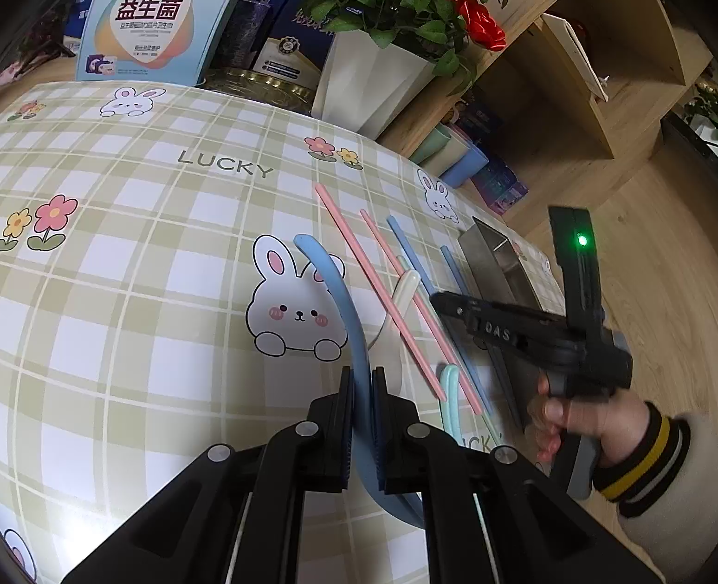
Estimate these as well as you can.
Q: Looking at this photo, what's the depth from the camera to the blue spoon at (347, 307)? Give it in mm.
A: 126 mm
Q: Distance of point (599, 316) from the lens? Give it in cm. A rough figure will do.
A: 12 cm
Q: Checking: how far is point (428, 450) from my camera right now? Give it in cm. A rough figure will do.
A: 7 cm
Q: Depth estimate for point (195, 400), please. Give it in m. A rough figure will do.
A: 0.12 m
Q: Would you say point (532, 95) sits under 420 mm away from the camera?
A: no
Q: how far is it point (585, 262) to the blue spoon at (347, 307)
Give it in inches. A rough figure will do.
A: 5 in
